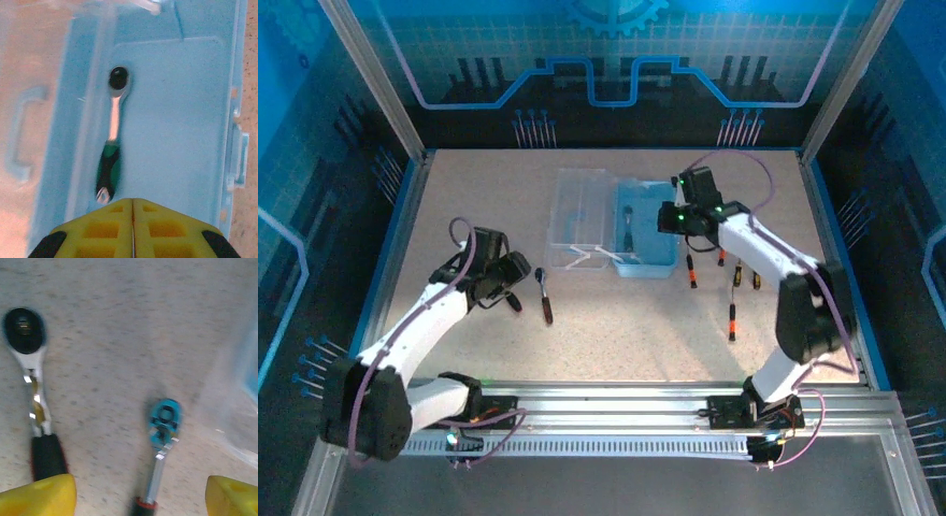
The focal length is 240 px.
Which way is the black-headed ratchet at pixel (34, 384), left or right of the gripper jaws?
left
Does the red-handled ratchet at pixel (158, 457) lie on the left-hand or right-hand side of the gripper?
right
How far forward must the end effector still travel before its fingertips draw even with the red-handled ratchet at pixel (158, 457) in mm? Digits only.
81
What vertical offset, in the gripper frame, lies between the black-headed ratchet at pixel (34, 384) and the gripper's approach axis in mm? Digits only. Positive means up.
11
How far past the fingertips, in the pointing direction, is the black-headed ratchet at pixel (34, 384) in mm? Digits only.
80
